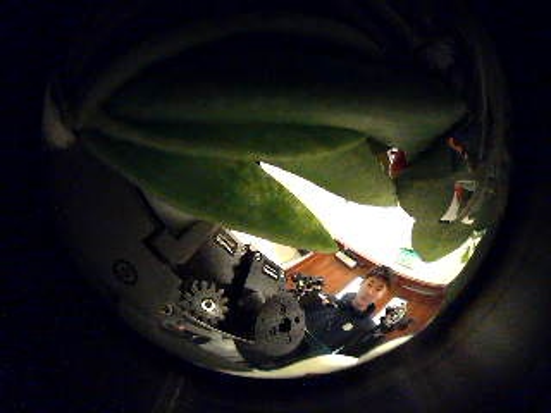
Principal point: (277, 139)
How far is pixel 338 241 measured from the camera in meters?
1.16
